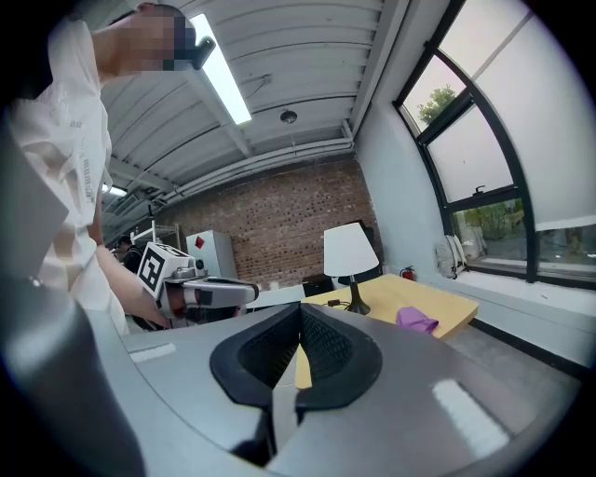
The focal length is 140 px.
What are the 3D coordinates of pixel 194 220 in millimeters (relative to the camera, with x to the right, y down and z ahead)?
(-2149, -295, 2448)

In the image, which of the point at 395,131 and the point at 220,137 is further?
the point at 220,137

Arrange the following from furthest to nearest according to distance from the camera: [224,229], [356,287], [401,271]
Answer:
1. [224,229]
2. [401,271]
3. [356,287]

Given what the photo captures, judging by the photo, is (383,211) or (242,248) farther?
(242,248)

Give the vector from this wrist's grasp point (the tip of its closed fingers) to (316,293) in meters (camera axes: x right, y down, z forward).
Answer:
(0.223, 0.748, 1.745)

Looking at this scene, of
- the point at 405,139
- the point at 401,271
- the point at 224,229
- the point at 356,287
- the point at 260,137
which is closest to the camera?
the point at 356,287

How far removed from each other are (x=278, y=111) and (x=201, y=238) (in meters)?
2.107

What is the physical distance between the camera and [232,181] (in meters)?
2.440

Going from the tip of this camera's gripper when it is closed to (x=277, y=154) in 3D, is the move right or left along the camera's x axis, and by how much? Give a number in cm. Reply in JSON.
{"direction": "left", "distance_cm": 35.7}

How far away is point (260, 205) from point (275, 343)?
248.1cm

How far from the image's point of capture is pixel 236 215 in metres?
2.401

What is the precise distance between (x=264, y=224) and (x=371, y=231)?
1683mm

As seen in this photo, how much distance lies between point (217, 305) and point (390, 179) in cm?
214.3

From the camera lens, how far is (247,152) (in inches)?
79.35

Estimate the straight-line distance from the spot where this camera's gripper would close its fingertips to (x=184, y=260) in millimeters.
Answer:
228

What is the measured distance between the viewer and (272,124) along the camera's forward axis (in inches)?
69.90

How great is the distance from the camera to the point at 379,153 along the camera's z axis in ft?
5.485

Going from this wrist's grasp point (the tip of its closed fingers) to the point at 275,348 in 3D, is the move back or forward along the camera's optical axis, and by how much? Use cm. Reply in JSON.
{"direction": "back", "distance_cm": 3.2}

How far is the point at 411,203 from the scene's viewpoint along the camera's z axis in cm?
138.1

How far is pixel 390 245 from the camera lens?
1985mm

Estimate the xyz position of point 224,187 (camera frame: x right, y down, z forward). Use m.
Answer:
(-1.450, -0.907, 2.442)

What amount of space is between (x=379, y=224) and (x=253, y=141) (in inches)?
99.85

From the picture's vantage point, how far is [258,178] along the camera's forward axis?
7.916ft

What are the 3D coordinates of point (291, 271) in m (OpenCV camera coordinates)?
(-0.158, 0.615, 2.310)

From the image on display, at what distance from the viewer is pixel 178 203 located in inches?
98.38

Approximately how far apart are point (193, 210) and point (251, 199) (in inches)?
52.71

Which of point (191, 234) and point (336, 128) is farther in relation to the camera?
point (191, 234)
